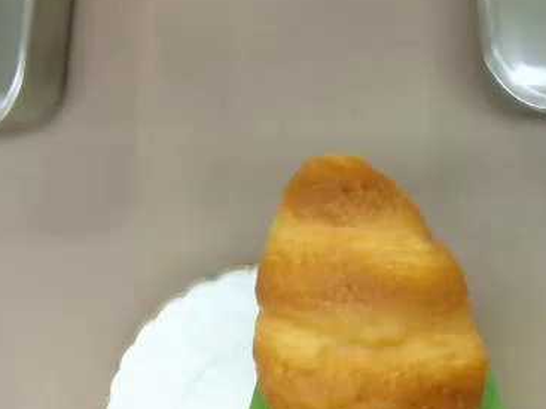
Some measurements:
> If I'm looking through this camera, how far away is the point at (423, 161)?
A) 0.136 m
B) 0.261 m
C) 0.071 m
B
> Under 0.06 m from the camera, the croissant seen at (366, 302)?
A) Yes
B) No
B
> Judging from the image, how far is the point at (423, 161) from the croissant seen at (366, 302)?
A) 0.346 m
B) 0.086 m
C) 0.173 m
C
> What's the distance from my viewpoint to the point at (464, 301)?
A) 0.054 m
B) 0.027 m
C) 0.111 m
C
